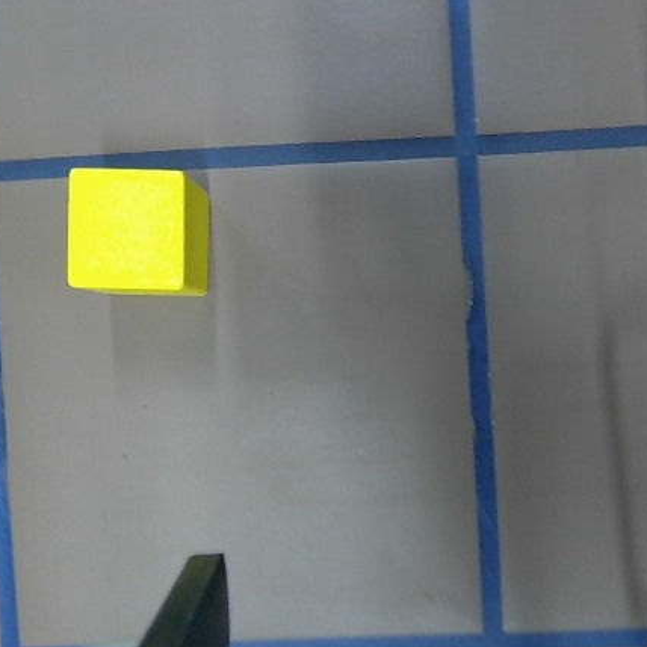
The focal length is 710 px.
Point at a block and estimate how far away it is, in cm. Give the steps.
Pixel: (138, 221)
Edges: (139, 170), (139, 294)
Size in pixels = 294 − 170 = 124 px
True size ≈ 5.1 cm
Depth = focal length × true size ÷ size in pixels = 710 × 5.1 ÷ 124 = 29.2 cm
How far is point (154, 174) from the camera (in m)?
0.291
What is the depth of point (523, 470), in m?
0.352
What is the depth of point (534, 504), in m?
0.352
